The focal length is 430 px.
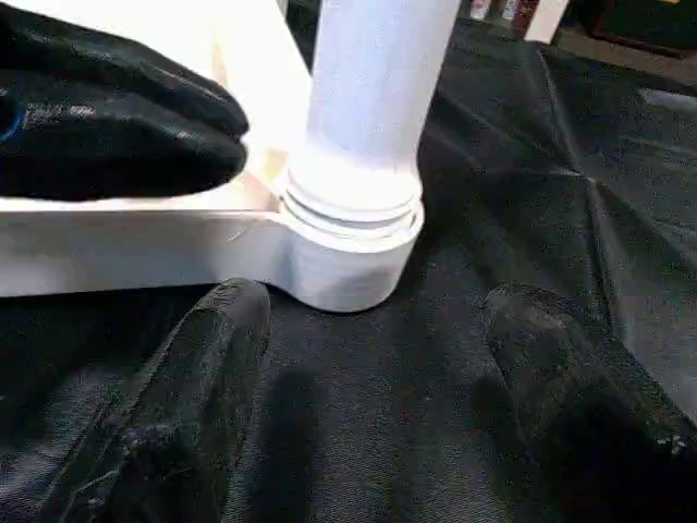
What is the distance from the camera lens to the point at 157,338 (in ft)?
0.499

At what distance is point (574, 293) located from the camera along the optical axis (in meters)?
0.205

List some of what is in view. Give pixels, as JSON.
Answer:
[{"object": "socket", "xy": [342, 262]}]

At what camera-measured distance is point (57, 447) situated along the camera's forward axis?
4.80 inches

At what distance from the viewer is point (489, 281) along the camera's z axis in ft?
0.663

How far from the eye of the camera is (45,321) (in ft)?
0.495
